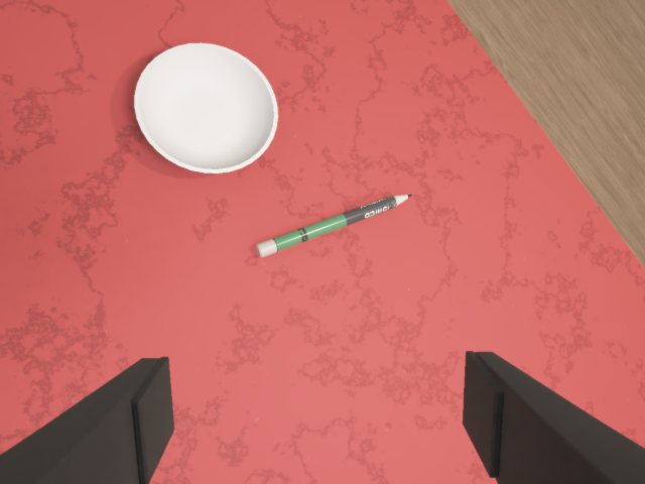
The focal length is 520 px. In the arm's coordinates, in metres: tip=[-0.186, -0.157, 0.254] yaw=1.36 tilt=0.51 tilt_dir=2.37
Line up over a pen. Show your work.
Pen: pixel (328, 225)
Spot straight below the gripper: (208, 371)
Gap right in the image ≈ 0.087 m
Gap up in the image ≈ 0.110 m
Image right, in the arm's axes = (cos(yaw), sin(yaw)) = (cos(1.36), sin(1.36)) = (0.209, 0.978)
Image up, in the arm's axes = (-sin(yaw), cos(yaw)) = (-0.978, 0.209)
Move = gap right × image right + gap up × image up = 0.087 × (0.209, 0.978) + 0.110 × (-0.978, 0.209) = (-0.089, 0.108) m
New position = tip + move = (-0.186, -0.157) + (-0.089, 0.108) = (-0.275, -0.049) m
Distance to move = √((-0.089)² + 0.108²) = 0.140 m
Already lined up (within 0.02 m)? 0.140 ≥ 0.02, so no
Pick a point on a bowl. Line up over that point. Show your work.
Bowl: pixel (206, 108)
Spot straight below the gripper: (208, 371)
Gap right in the image ≈ -0.009 m
Gap up in the image ≈ 0.200 m
Image right, in the arm's axes = (cos(yaw), sin(yaw)) = (cos(1.36), sin(1.36)) = (0.209, 0.978)
Image up, in the arm's axes = (-sin(yaw), cos(yaw)) = (-0.978, 0.209)
Move = gap right × image right + gap up × image up = -0.009 × (0.209, 0.978) + 0.200 × (-0.978, 0.209) = (-0.197, 0.033) m
New position = tip + move = (-0.186, -0.157) + (-0.197, 0.033) = (-0.383, -0.124) m
Distance to move = √((-0.197)² + 0.033²) = 0.200 m
Already lined up (within 0.02 m)? 0.200 ≥ 0.02, so no
